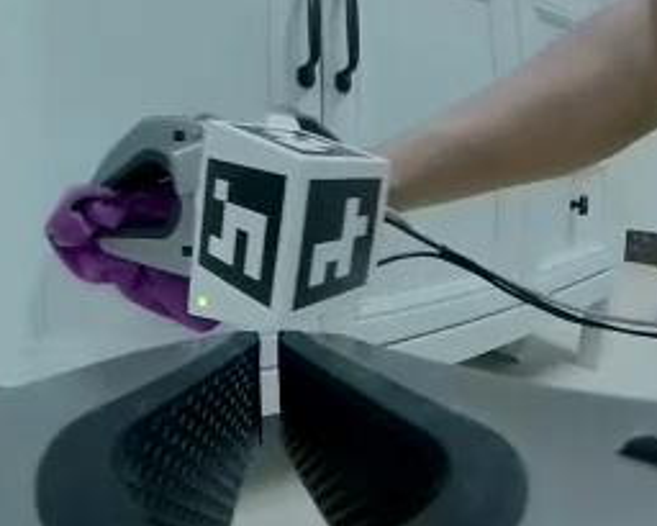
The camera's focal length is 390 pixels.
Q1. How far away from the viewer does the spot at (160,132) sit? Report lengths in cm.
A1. Roughly 20.8 cm from the viewpoint.

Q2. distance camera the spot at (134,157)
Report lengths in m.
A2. About 0.219 m.

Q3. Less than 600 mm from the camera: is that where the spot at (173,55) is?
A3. yes

